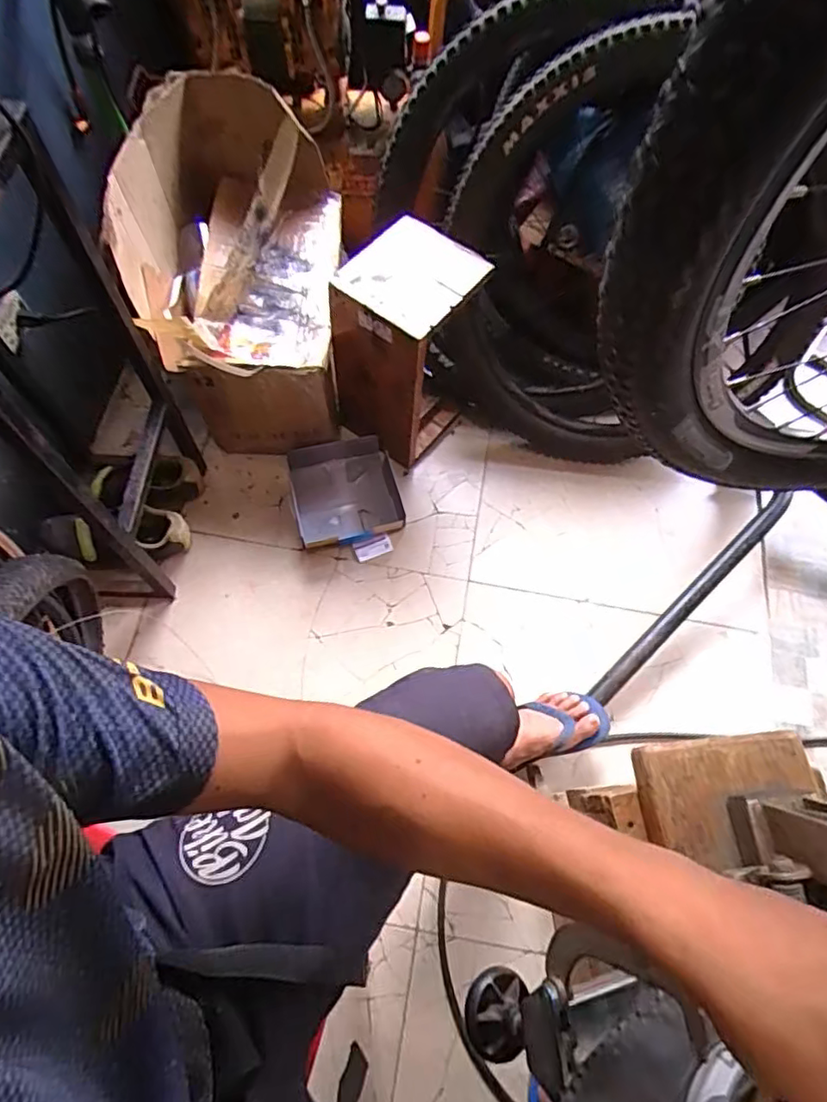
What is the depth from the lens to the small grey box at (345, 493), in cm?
120.9
